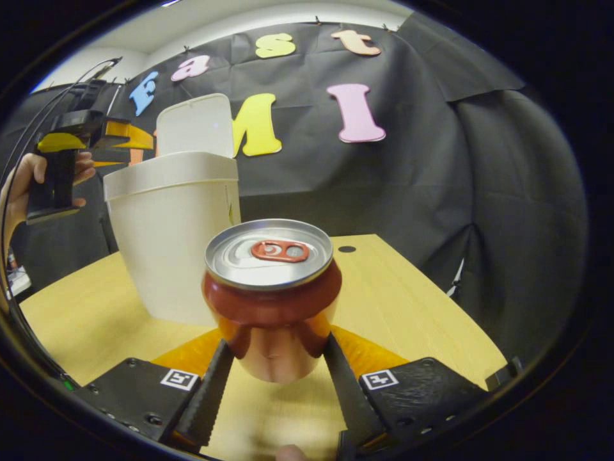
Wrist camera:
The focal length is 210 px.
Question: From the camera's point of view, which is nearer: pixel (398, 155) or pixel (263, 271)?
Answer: Pixel (263, 271)

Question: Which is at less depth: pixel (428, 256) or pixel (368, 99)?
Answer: Pixel (368, 99)

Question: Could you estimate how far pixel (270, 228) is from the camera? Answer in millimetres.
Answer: 99 millimeters

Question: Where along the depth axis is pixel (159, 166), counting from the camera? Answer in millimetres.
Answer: 197 millimeters

